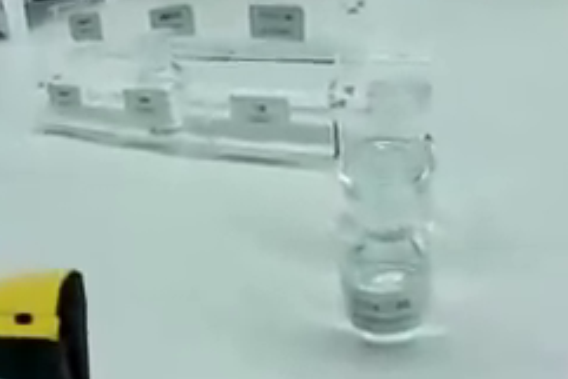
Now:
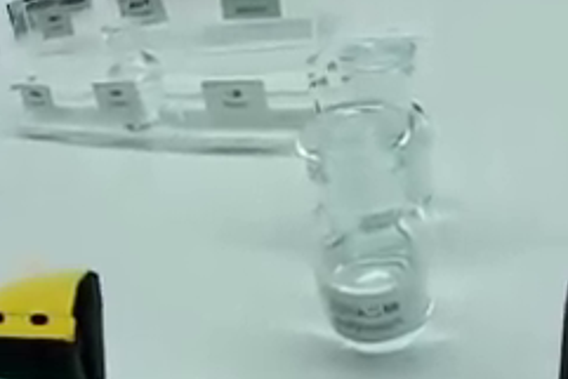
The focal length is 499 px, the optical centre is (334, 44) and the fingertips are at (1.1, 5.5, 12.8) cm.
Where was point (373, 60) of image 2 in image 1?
[396, 95]
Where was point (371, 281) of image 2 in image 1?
[385, 281]
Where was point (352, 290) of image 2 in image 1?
[369, 289]
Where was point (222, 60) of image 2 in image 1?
[246, 73]
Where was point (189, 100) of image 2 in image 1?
[215, 109]
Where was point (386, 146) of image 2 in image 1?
[410, 177]
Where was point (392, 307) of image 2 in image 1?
[404, 304]
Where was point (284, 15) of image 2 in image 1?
[307, 39]
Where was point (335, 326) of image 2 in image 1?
[352, 319]
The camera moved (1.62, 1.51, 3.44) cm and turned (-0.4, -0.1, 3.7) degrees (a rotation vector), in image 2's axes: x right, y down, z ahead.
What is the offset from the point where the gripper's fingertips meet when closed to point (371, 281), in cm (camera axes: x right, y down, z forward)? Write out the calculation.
Same point in image 1: (385, 281)
Lens distortion: too large to triangulate
Depth ≈ 16.0 cm
Right of the camera ≈ 1.3 cm
Down from the camera ≈ 8.3 cm
Offset = (right, down, depth) - fingertips = (1.3, 8.3, 16.0) - (1.1, 5.5, 12.8) = (0.2, 2.8, 3.2) cm
Is that point where the fingertips would close? no
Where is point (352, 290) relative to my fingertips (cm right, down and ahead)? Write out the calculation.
Same point in image 1: (369, 289)
Lens distortion: too large to triangulate
Depth ≈ 16.0 cm
Right of the camera ≈ 0.6 cm
Down from the camera ≈ 8.7 cm
Offset = (right, down, depth) - fingertips = (0.6, 8.7, 16.0) - (1.1, 5.5, 12.8) = (-0.5, 3.2, 3.2) cm
Is that point where the fingertips would close? no
